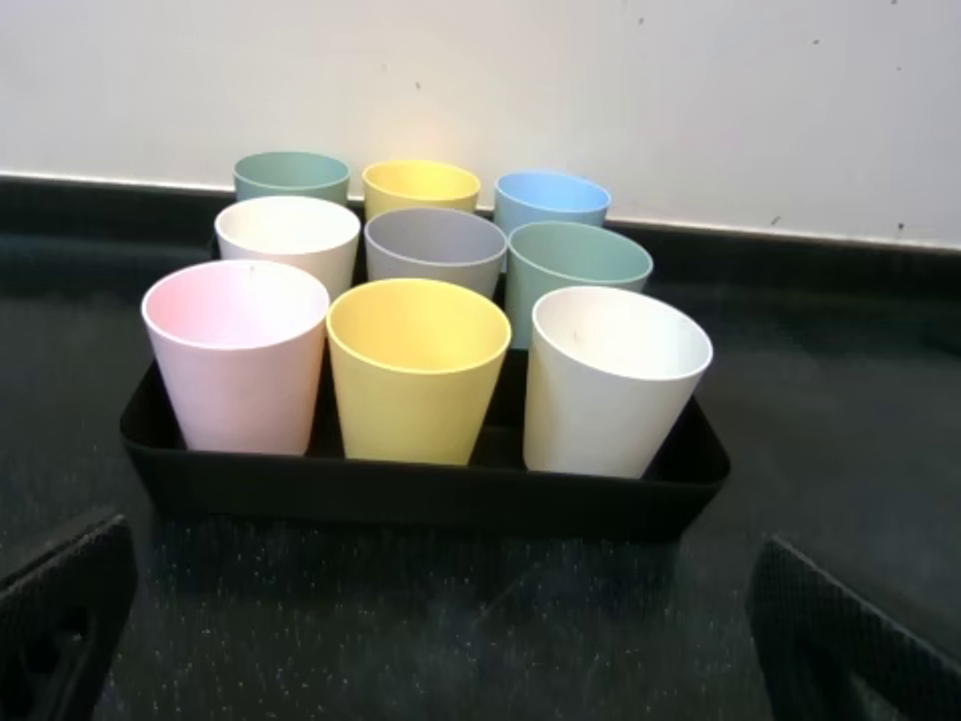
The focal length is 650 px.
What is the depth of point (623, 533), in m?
0.289
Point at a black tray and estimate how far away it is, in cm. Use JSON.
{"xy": [317, 487], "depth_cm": 26.9}
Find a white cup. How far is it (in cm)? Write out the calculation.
Position in the image: (619, 349)
Endpoints: (610, 476), (626, 290)
Size in pixels = sqrt((626 - 610)^2 + (476 - 290)^2) = 187 px
True size ≈ 8.7 cm
Distance from the camera = focal length * true size / size in pixels = 650 * 8.7 / 187 = 30.2 cm
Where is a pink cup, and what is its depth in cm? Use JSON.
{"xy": [233, 311], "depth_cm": 30.4}
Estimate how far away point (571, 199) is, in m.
0.439
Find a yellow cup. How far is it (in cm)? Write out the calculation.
Position in the image: (419, 331)
Endpoints: (410, 461), (421, 279)
Size in pixels = sqrt((421 - 410)^2 + (461 - 279)^2) = 182 px
True size ≈ 8.2 cm
Distance from the camera = focal length * true size / size in pixels = 650 * 8.2 / 182 = 29.3 cm
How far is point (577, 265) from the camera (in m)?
0.371
